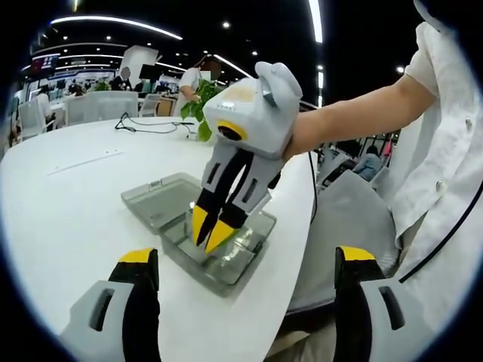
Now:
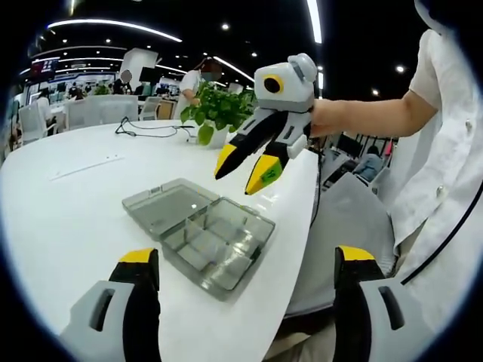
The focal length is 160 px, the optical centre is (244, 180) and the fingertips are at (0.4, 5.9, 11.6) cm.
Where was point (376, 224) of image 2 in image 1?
[377, 221]
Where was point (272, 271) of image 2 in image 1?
[273, 267]
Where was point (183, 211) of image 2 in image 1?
[183, 204]
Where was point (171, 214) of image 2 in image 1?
[171, 207]
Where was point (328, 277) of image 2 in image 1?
[330, 274]
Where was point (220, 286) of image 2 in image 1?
[222, 280]
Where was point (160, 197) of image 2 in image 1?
[160, 191]
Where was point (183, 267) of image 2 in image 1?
[183, 261]
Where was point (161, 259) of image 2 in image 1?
[160, 255]
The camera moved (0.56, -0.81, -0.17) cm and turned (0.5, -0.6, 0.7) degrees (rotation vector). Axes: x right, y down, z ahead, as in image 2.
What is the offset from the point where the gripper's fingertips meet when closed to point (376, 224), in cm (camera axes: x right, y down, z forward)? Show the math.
In image 1: (377, 221)
Lens distortion: too large to triangulate
Depth ≈ 21.1 cm
Right of the camera ≈ 24.4 cm
Down from the camera ≈ 8.2 cm
Offset = (right, down, depth) - fingertips = (24.4, 8.2, 21.1) - (0.4, 5.9, 11.6) = (24.0, 2.3, 9.5) cm
Is that point where the fingertips would close? no
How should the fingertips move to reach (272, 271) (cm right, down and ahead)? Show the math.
In image 1: (273, 267)
Lens distortion: too large to triangulate
Depth ≈ 23.0 cm
Right of the camera ≈ 4.5 cm
Down from the camera ≈ 15.2 cm
Offset = (right, down, depth) - fingertips = (4.5, 15.2, 23.0) - (0.4, 5.9, 11.6) = (4.1, 9.3, 11.4) cm
Is that point where the fingertips would close? no
